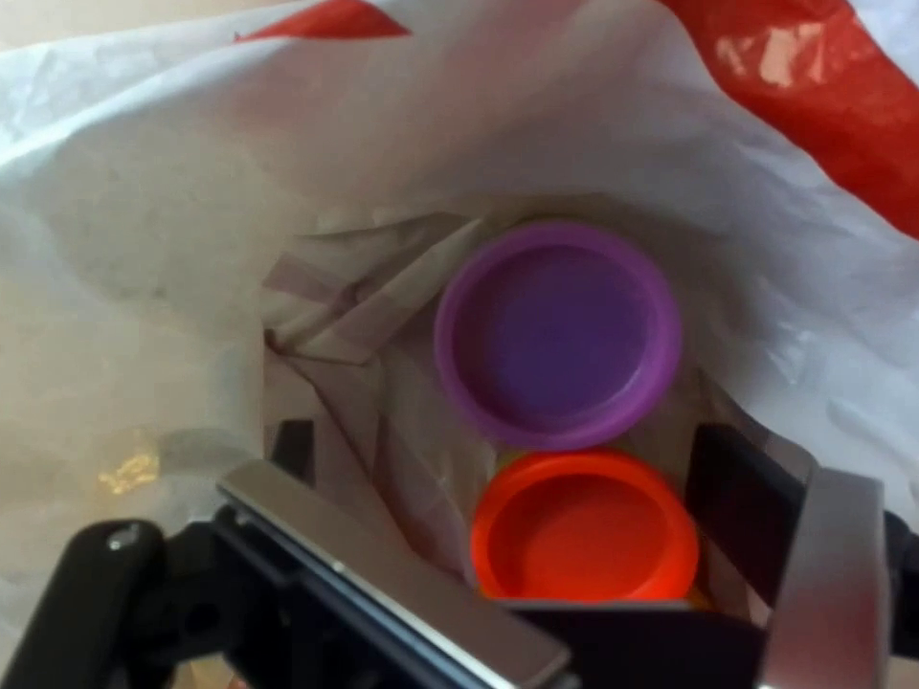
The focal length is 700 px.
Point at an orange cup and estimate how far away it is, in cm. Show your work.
Location: (583, 529)
Opposite edges: (472, 525), (693, 525)
Apparent size = 693 − 472 = 221 px
Real size ≈ 5.0 cm
Distance = focal length × real size ÷ apparent size = 700 × 5.0 ÷ 221 = 15.8 cm
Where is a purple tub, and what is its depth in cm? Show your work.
Location: (557, 314)
Opposite edges: (469, 418), (644, 256)
Apparent size = √((644 − 469)² + (418 − 256)²) = 238 px
Real size ≈ 4.9 cm
Distance = focal length × real size ÷ apparent size = 700 × 4.9 ÷ 238 = 14.4 cm
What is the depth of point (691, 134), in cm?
13.8
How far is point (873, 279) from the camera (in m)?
0.131
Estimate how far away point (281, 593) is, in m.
0.097
